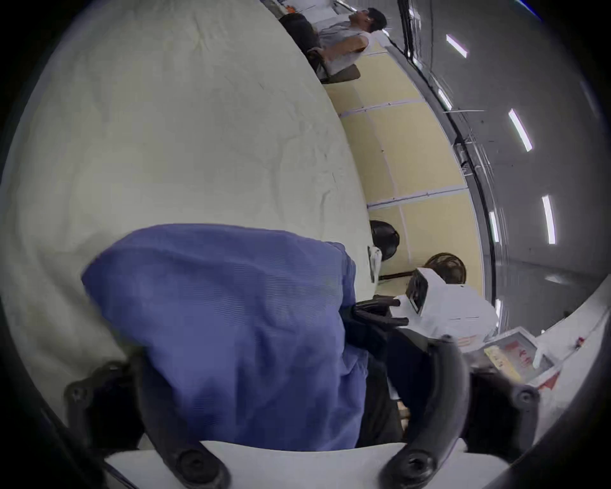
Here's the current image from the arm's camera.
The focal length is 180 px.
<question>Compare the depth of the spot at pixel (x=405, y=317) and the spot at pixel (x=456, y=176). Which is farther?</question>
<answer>The spot at pixel (x=456, y=176).</answer>
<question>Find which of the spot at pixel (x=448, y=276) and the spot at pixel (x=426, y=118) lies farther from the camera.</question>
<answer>The spot at pixel (x=426, y=118).</answer>
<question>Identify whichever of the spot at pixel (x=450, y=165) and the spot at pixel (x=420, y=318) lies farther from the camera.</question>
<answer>The spot at pixel (x=450, y=165).</answer>
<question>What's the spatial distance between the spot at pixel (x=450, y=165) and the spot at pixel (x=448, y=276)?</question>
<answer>960 mm.</answer>
